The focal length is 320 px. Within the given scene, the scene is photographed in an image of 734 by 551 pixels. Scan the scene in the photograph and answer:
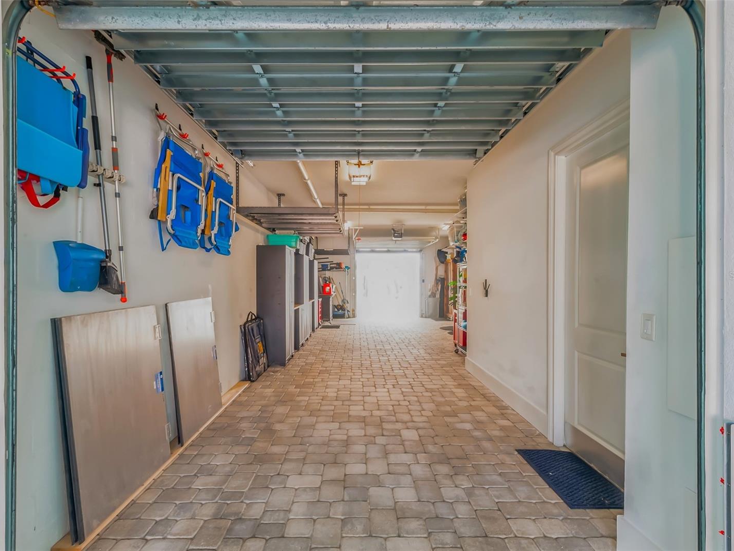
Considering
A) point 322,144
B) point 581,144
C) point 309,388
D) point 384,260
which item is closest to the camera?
point 581,144

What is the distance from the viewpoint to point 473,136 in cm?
325

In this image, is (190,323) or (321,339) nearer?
(190,323)

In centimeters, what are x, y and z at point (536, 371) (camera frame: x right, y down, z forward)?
(150, 85, 288)

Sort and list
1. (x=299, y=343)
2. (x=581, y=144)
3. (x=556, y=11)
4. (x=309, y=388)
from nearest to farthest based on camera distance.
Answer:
(x=556, y=11)
(x=581, y=144)
(x=309, y=388)
(x=299, y=343)

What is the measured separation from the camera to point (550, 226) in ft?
8.72

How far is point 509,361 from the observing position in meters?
3.42

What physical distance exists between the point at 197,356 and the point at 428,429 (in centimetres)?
217

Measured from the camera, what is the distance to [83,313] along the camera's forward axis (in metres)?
1.75

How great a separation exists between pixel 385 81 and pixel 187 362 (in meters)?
2.68

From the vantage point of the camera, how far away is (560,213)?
8.59ft

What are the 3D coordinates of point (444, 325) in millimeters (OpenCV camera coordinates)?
(2419, 1549, 10087)

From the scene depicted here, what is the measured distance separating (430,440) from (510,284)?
1.74m

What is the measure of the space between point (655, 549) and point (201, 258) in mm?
3643

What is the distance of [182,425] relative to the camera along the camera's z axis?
2.53m

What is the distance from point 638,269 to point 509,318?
6.14 ft

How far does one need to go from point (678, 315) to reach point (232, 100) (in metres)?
3.01

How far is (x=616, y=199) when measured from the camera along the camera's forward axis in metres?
2.13

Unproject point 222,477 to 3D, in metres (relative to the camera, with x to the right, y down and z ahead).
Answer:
(-0.98, 1.37, 2.18)

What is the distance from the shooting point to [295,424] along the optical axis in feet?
9.88

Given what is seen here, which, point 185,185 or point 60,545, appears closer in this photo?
point 60,545

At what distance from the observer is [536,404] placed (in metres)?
2.90
